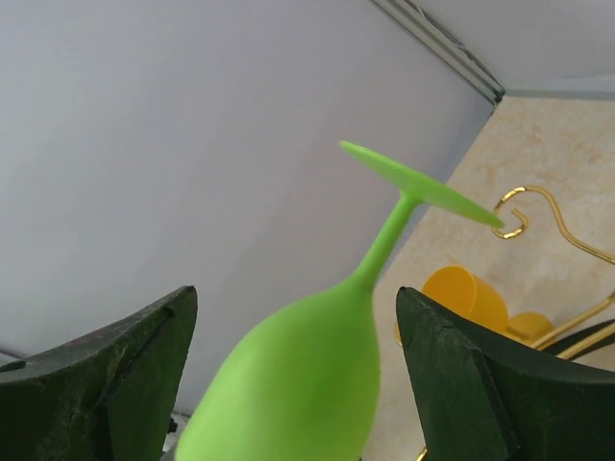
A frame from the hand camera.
The spot at (227, 376): less than 0.3 metres from camera? True or false?
true

Distance from camera: which is greater, the spot at (43, 304) or the spot at (392, 414)?
the spot at (43, 304)

Please report the distance between the lens and the spot at (450, 251).
0.697 metres

Let me know the depth of the spot at (426, 25).
0.704 metres

which of the spot at (9, 157) and the spot at (42, 420) does the camera see from farther away
the spot at (9, 157)

How far off is the spot at (450, 251) from the spot at (42, 420)?
0.708 metres

